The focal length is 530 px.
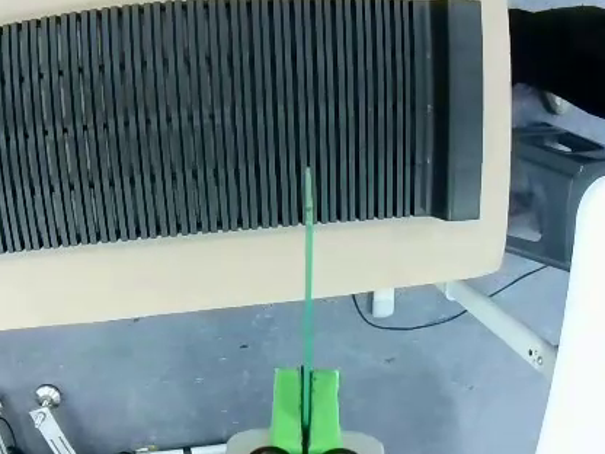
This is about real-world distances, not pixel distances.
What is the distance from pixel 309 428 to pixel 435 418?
1.69 m

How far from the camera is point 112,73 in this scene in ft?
1.17

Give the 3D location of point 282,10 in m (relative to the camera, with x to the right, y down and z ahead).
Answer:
(-0.014, -0.162, 0.369)

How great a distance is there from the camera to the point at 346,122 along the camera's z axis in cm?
40.0

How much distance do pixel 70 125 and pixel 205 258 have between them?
0.15 metres

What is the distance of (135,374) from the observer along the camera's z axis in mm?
1399

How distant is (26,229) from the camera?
1.209 feet

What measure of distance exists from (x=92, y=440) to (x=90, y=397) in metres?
0.16

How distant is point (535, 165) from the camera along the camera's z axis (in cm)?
110.4

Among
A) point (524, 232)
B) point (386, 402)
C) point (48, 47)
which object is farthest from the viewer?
point (386, 402)

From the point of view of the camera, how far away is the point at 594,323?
542 millimetres

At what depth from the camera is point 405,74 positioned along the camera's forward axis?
0.40 meters

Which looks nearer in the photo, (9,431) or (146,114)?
(146,114)

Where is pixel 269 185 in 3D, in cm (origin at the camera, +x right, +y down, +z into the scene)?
(-2.5, -3.2, 40.0)

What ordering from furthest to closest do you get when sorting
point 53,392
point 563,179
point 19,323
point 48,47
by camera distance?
point 53,392
point 563,179
point 19,323
point 48,47

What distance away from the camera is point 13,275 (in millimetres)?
391

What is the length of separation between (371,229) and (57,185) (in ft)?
0.85

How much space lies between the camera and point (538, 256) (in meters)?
1.16

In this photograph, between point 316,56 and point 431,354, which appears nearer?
point 316,56

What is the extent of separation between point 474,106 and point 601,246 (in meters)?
0.25

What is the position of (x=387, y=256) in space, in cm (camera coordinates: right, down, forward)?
(7.5, 2.6, 45.8)

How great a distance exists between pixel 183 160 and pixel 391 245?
0.19 meters

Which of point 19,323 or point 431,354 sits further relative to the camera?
point 431,354
